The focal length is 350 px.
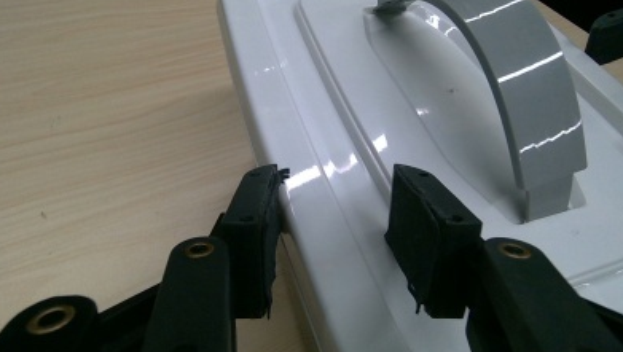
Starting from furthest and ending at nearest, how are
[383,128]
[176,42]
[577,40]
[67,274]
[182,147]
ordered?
1. [577,40]
2. [176,42]
3. [182,147]
4. [67,274]
5. [383,128]

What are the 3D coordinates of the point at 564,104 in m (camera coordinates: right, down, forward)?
(0.075, -0.021, 0.103)

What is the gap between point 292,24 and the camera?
0.175 metres

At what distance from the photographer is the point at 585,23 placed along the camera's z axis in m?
0.582

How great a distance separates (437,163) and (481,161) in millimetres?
20

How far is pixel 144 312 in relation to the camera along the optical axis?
0.063 meters

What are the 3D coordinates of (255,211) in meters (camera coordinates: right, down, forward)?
(-0.013, 0.008, 0.078)

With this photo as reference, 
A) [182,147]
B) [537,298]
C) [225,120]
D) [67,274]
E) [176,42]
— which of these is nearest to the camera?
[537,298]

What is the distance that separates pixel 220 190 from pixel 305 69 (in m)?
0.131

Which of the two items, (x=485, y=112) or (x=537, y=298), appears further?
(x=485, y=112)

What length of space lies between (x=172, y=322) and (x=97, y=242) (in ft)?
0.673

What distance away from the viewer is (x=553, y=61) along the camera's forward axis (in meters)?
0.101

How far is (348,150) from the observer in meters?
0.132

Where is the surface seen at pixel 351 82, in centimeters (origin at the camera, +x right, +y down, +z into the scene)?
(1.8, -4.4, 16.1)

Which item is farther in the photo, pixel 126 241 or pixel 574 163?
pixel 126 241

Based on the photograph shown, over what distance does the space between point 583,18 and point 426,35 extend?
0.590 meters

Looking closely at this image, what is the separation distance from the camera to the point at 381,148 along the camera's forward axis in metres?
0.137

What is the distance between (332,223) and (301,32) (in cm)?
11.4

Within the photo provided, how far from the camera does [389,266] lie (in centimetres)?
10.1

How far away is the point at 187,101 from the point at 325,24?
167 millimetres

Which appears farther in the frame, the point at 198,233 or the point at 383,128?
the point at 198,233

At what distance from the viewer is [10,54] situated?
296 mm

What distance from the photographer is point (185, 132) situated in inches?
11.04
